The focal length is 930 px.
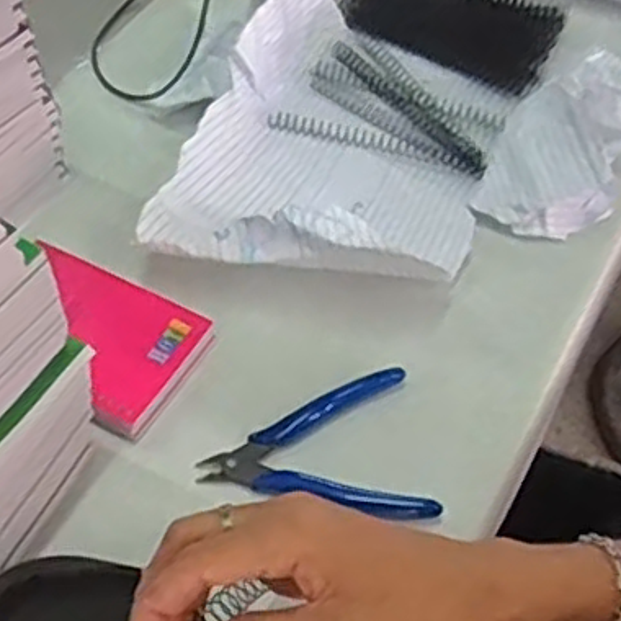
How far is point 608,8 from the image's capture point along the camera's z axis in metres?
0.736

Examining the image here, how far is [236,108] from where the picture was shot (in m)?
0.631

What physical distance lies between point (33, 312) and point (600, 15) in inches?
20.70

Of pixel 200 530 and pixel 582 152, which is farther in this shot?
pixel 582 152

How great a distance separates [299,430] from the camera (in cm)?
50.6

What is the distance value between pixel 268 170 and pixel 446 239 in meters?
0.128

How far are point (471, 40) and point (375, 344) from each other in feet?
0.921

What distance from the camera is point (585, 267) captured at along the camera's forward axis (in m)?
0.594

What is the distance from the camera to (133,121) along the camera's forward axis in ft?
2.144

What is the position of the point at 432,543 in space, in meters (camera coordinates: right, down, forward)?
(0.048, 0.093, 0.376)

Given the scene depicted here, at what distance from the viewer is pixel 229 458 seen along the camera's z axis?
0.494m

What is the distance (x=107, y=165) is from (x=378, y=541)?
366 millimetres

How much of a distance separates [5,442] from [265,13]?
0.366m

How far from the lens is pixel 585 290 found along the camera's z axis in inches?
23.16

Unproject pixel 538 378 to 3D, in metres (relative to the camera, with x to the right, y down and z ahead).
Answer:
(0.131, 0.039, 0.543)

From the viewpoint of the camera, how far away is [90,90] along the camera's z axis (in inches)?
26.77

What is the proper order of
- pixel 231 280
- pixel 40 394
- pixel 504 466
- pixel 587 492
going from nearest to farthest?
1. pixel 40 394
2. pixel 504 466
3. pixel 231 280
4. pixel 587 492

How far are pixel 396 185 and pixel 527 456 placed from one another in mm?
205

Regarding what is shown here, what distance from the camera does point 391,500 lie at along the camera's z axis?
47.4 cm

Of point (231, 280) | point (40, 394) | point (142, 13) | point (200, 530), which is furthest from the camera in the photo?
point (142, 13)

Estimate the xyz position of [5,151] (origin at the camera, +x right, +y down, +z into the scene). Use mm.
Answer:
(-190, -99, 568)

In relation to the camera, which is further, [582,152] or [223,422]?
[582,152]

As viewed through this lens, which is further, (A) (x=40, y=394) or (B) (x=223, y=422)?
(B) (x=223, y=422)
